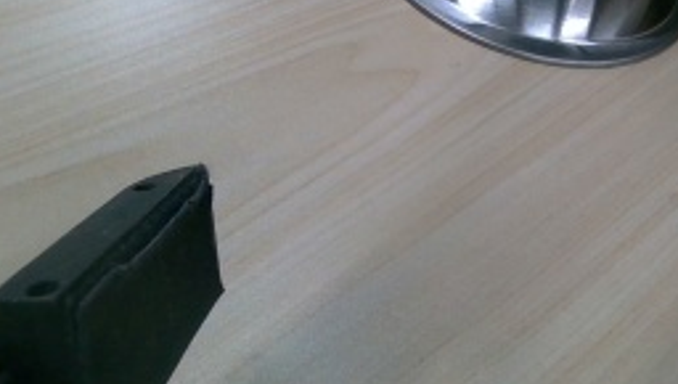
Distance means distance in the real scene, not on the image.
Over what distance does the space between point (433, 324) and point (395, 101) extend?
0.072 meters

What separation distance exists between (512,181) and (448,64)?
0.049 m

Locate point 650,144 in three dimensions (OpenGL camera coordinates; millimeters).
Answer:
(105, 16, -182)

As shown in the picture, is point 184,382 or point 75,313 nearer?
point 75,313

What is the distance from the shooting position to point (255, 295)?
145 mm

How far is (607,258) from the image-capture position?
0.517 ft

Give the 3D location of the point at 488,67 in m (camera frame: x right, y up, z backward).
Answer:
(0.052, 0.043, -0.193)

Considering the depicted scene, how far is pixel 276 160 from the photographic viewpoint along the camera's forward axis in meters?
0.166

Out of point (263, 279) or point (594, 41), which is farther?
point (594, 41)

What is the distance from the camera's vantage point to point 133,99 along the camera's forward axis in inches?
6.83

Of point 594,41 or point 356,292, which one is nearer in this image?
point 356,292

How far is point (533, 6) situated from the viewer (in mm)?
205

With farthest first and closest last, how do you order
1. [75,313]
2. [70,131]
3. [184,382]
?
1. [70,131]
2. [184,382]
3. [75,313]

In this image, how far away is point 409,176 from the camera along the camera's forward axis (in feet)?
0.548

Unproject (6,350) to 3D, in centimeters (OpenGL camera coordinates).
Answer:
(-3.5, -1.7, -6.6)

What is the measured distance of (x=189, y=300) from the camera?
91 millimetres

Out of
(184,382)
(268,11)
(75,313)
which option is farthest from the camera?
(268,11)

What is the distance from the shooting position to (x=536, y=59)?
7.74 inches

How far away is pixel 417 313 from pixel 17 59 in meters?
0.137

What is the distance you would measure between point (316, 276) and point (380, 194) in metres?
0.030

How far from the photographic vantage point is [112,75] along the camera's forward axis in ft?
0.582

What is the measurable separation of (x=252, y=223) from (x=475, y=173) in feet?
0.217
